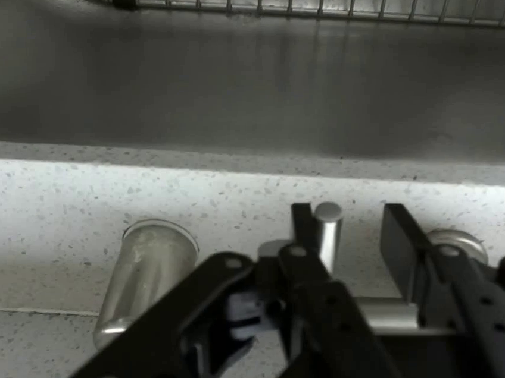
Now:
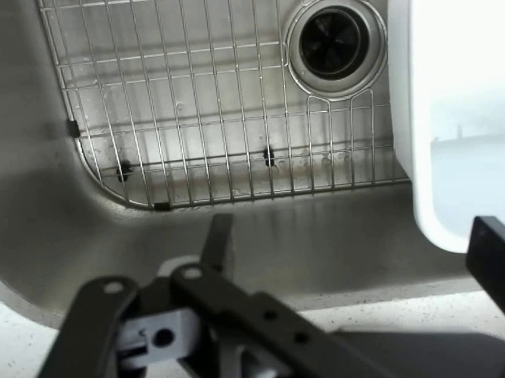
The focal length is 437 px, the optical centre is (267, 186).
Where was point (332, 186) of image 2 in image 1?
[379, 14]
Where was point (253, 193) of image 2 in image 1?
[261, 5]
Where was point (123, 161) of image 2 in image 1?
out of view
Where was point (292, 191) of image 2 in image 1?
[319, 11]
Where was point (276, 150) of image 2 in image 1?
out of view
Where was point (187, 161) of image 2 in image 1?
out of view
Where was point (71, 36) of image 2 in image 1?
out of view
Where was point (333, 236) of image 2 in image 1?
[371, 80]
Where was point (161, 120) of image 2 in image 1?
out of view
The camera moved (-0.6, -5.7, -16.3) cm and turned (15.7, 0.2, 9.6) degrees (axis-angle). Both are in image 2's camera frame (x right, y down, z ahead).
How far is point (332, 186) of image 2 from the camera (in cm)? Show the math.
Match in image 1: (379, 14)
Lens distortion: small
With the camera's turn undone = (379, 14) rotated by (-15.7, -0.2, -9.6) degrees = (351, 127)
Shift in y = 127 − 186 = -59 px
Pixels from centre = 127 − 186 = -59 px
Depth = (focal length × move down − pixels from centre × move ahead) ÷ shift = (437 × (-5.7) − (-59) × (-16.3)) ÷ (-59) = (-2490.9 − 961.7) ÷ (-59) = -3452.6 ÷ (-59) = 58.5 cm
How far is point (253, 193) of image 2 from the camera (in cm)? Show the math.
Match in image 1: (261, 5)
Lens distortion: small
With the camera's turn undone = (261, 5) rotated by (-15.7, -0.2, -9.6) degrees = (242, 137)
Shift in y = 137 − 193 = -56 px
Pixels from centre = 137 − 186 = -49 px
Depth = (focal length × move down − pixels from centre × move ahead) ÷ shift = (437 × (-5.7) − (-49) × (-16.3)) ÷ (-56) = (-2490.9 − 798.7) ÷ (-56) = -3289.6 ÷ (-56) = 58.7 cm
